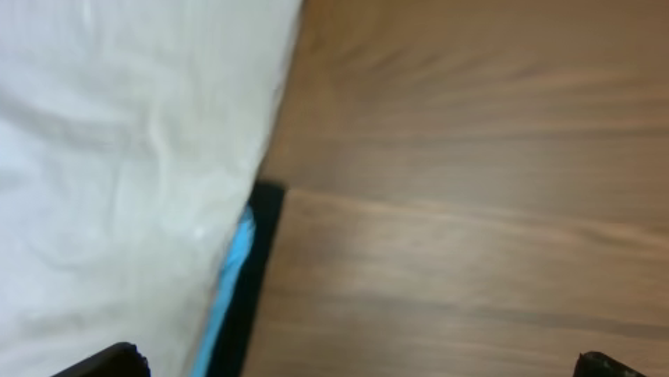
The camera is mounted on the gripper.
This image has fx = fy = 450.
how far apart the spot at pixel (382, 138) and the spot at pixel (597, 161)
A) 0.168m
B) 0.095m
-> A) 0.168m
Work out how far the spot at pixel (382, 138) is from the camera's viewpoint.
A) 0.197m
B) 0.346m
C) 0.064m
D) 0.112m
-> B) 0.346m
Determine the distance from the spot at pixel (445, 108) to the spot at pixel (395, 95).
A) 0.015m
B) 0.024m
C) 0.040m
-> C) 0.040m
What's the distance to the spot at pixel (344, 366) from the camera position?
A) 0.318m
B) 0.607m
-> A) 0.318m
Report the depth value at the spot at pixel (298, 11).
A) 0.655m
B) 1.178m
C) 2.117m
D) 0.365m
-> D) 0.365m
